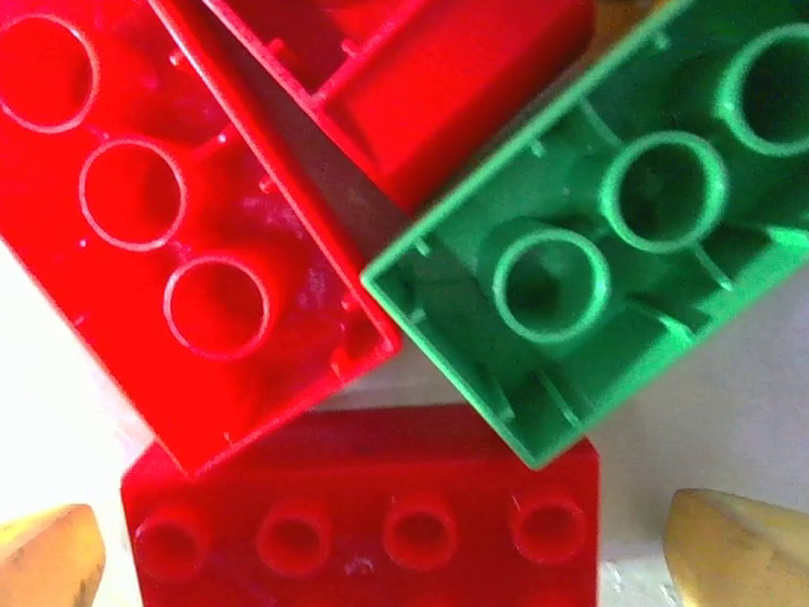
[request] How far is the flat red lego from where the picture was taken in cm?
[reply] The depth is 8.0 cm.
